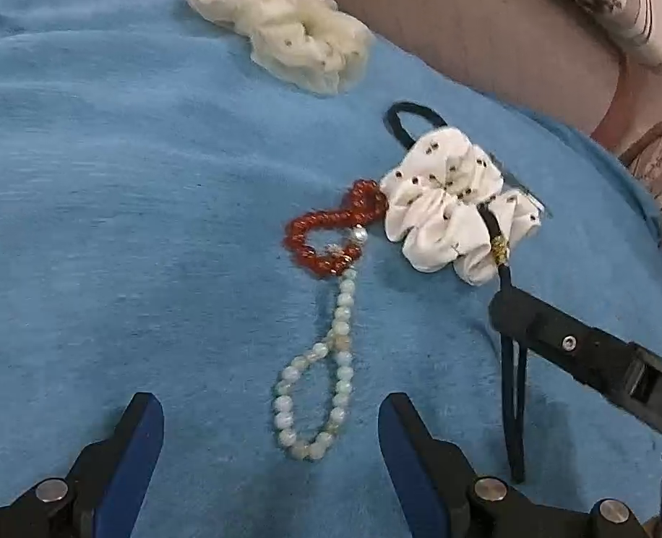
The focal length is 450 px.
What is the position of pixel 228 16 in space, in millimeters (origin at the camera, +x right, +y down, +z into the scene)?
(-57, -153, 233)

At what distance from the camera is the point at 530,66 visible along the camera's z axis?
1.616ft

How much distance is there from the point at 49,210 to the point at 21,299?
0.117ft

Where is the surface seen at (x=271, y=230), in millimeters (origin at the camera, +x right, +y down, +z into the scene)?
(-24, -16, 179)

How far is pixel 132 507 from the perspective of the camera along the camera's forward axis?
7.7 cm

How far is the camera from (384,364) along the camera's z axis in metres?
0.174

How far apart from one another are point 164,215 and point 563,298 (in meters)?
0.267

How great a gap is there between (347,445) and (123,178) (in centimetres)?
12.7

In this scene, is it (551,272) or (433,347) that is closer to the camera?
(433,347)

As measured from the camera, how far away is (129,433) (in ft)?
0.286

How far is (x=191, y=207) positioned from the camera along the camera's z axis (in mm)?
162

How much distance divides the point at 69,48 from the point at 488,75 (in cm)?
47.3

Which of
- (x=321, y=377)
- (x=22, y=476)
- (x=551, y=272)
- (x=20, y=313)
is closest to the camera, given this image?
(x=22, y=476)

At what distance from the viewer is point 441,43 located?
455 mm

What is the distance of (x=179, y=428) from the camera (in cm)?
12.0

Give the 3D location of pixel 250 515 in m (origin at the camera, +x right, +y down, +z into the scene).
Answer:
(-0.022, 0.073, 0.116)

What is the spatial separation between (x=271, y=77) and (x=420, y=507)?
0.769 feet

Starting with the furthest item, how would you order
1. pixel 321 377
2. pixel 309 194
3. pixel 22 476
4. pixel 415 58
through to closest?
pixel 415 58 > pixel 309 194 > pixel 321 377 > pixel 22 476

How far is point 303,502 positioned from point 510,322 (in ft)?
0.337

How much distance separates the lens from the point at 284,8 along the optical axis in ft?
0.768

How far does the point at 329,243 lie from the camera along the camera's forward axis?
0.635 feet

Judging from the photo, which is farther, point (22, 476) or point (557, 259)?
point (557, 259)

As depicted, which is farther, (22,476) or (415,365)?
(415,365)
